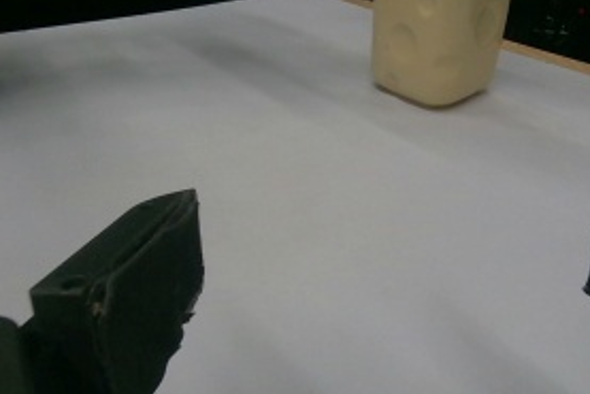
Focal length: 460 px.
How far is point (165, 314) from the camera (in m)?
0.077
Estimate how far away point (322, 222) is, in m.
0.245
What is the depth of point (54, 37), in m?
0.491
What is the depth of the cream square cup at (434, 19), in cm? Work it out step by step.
True size ≈ 10.0 cm
Endpoints: (373, 17), (505, 22)
Apparent size = sqrt((505 - 373)^2 + (22 - 17)^2) = 132 px
Distance from the camera = focal length * true size / apparent size = 460 * 10.0 / 132 = 34.8 cm
